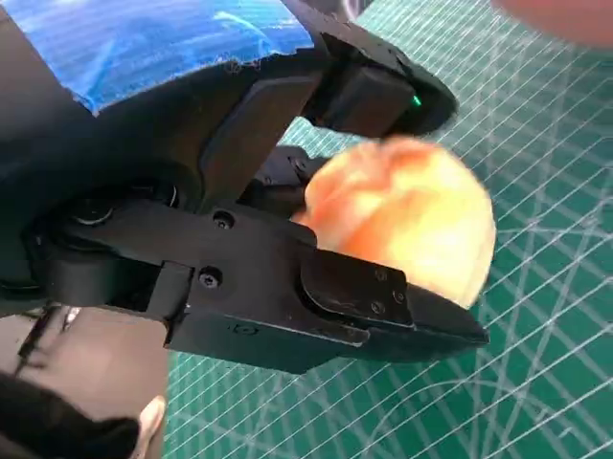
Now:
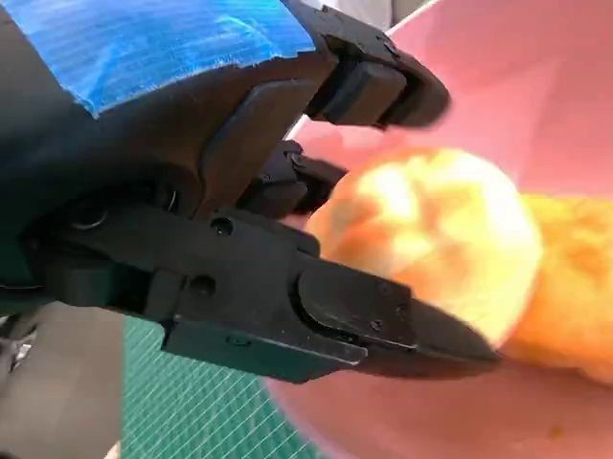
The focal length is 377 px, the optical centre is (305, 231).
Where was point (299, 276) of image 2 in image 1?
on the gripper
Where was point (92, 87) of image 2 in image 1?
moved
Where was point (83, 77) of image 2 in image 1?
moved
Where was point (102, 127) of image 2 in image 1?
on the gripper
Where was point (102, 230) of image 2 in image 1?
on the gripper
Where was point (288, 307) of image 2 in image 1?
on the gripper
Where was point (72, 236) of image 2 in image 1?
on the gripper
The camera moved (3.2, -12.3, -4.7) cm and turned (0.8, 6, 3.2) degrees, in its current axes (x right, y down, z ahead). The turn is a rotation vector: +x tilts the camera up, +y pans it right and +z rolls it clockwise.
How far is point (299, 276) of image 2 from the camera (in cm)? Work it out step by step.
In image 1: it moves with the camera, so can't triangulate
Depth ≈ 7.5 cm
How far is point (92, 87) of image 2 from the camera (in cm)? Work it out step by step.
In image 1: it moved, so can't triangulate
Depth ≈ 5.2 cm
